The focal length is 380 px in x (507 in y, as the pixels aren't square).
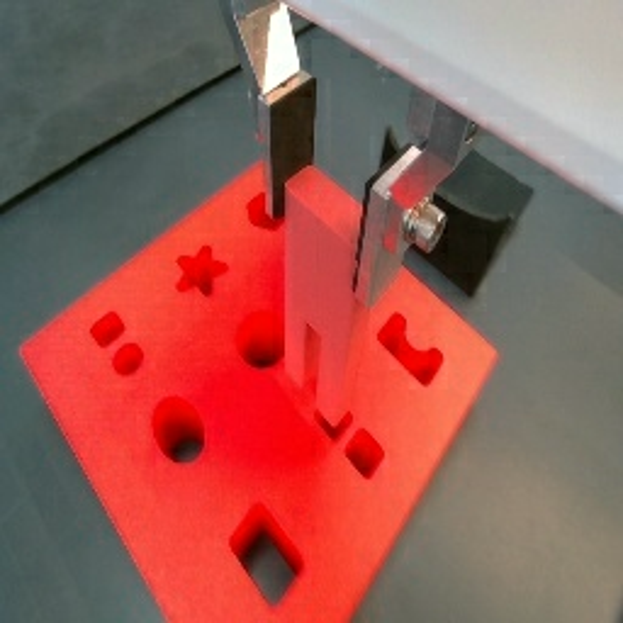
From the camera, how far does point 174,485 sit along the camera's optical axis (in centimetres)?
21.3

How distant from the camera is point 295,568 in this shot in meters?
0.227

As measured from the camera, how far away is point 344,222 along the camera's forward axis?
0.144m

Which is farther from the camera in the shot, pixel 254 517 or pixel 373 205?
pixel 254 517

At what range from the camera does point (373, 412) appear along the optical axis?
24.0 centimetres

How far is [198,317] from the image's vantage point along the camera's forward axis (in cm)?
26.4

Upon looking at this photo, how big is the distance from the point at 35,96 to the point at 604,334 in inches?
22.27

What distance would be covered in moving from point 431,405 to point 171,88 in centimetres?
40.0

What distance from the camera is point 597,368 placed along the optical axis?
322 mm

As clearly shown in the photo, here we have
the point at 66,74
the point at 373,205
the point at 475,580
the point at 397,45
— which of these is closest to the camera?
the point at 397,45

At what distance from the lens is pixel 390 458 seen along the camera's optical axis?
0.746 feet

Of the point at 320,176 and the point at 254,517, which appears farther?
the point at 254,517

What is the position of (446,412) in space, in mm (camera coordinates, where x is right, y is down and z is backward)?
(91, 47, -243)

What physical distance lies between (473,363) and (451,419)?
3.9 cm

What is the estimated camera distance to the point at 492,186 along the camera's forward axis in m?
0.389

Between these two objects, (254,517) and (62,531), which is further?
(62,531)

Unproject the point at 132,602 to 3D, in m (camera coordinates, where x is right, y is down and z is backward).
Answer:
(-0.104, 0.131, -0.228)

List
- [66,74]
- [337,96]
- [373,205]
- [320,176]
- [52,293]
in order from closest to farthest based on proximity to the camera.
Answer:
[373,205]
[320,176]
[52,293]
[66,74]
[337,96]

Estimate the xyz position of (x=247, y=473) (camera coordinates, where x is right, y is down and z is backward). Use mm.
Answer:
(-33, 68, -218)

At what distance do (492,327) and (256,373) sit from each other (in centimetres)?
21.8

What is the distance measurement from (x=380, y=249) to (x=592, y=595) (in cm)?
25.2

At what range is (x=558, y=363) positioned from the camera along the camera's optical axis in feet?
1.059

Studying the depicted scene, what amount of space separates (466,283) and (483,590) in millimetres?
190
